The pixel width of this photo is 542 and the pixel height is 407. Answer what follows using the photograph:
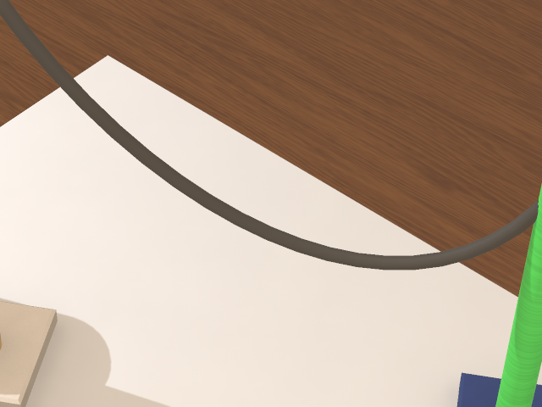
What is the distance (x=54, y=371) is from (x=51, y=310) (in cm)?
4.2

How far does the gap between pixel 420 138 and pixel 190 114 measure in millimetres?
1060

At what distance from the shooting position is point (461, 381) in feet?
3.120

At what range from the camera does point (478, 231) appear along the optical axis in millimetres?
2038

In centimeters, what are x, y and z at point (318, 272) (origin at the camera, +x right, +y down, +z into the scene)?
(3.3, 4.7, 103.4)

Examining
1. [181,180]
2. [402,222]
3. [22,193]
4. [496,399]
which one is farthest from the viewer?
[402,222]

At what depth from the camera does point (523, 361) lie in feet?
2.837

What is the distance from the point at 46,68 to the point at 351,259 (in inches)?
7.88

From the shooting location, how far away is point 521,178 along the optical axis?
211.5 centimetres

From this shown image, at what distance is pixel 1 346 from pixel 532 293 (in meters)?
0.345

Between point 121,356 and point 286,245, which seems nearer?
point 286,245

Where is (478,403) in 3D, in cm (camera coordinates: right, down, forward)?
(12.9, 12.4, 93.7)

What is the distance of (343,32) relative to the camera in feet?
7.683

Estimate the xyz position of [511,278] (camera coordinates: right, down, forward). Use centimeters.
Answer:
(31.5, 9.8, 197.8)

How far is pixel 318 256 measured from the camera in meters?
0.844

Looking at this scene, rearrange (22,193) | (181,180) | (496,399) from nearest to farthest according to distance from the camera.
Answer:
1. (181,180)
2. (496,399)
3. (22,193)

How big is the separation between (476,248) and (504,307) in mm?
207

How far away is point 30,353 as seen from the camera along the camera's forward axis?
0.957m

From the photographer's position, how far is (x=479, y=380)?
950mm

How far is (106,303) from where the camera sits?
1009 mm

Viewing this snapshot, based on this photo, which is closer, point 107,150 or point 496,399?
point 496,399

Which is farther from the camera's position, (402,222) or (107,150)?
(402,222)

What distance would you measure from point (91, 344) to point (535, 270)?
31.6 centimetres
